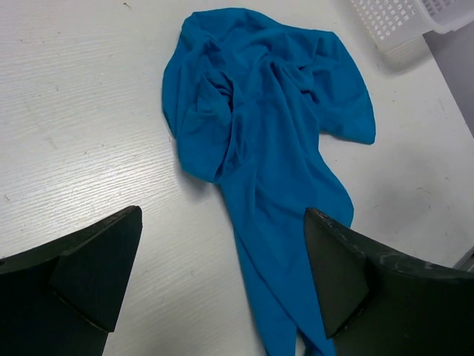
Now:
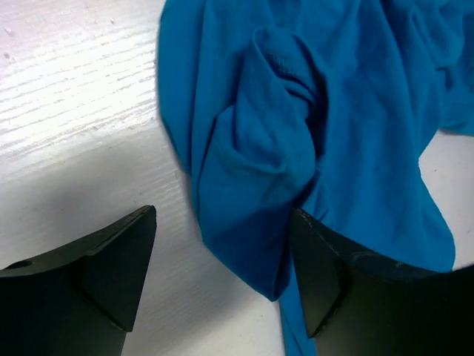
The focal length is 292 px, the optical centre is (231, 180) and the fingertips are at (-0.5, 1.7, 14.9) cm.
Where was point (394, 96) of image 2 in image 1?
[278, 101]
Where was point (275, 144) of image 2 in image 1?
[211, 107]
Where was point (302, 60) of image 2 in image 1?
[223, 78]
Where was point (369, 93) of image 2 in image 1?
[268, 102]
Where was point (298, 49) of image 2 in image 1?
[221, 75]
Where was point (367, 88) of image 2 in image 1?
[266, 100]
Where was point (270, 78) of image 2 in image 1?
[209, 86]
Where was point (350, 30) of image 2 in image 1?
[254, 76]
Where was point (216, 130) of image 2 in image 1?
[187, 110]
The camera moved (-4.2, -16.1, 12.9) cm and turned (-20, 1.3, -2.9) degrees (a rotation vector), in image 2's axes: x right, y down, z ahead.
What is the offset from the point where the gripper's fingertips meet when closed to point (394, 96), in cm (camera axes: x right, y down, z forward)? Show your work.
In image 1: (278, 101)
Lens distortion: small
Without the rotation = (278, 101) rotated by (20, -1.3, 2.9) degrees = (286, -22)
Shift in y = -22 - 96 = -118 px
Pixels from centre = -22 - 180 = -202 px
Depth = (focal length * move down - pixels from centre * move ahead) / shift = (292 * (-16.1) - (-202) * 12.9) / (-118) = (-4701.2 - (-2605.8)) / (-118) = -2095.4 / (-118) = 17.8 cm
Right of the camera ≈ 10.1 cm
Down from the camera ≈ -5.2 cm
Offset = (right, down, depth) - fingertips = (10.1, -5.2, 17.8) - (-0.5, 1.7, 14.9) = (10.6, -6.9, 2.9) cm
If I closed now, would that point be between the fingertips? no
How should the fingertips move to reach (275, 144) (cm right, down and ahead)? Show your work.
In image 1: (211, 107)
Lens distortion: small
Without the rotation = (211, 107) rotated by (20, -1.3, 2.9) degrees = (208, -19)
Shift in y = -19 - 144 = -163 px
Pixels from centre = -19 - 180 = -199 px
Depth = (focal length * move down - pixels from centre * move ahead) / shift = (292 * (-16.1) - (-199) * 12.9) / (-163) = (-4701.2 - (-2567.1)) / (-163) = -2134.1 / (-163) = 13.1 cm
Right of the camera = (x - centre x) * depth / focal length = (275 - 231) * 13.1 / 292 = 2.0 cm
Down from the camera = (y - centre y) * depth / focal length = (144 - 180) * 13.1 / 292 = -1.6 cm
Offset = (right, down, depth) - fingertips = (2.0, -1.6, 13.1) - (-0.5, 1.7, 14.9) = (2.5, -3.3, -1.8) cm
If I closed now, would that point be between the fingertips? no
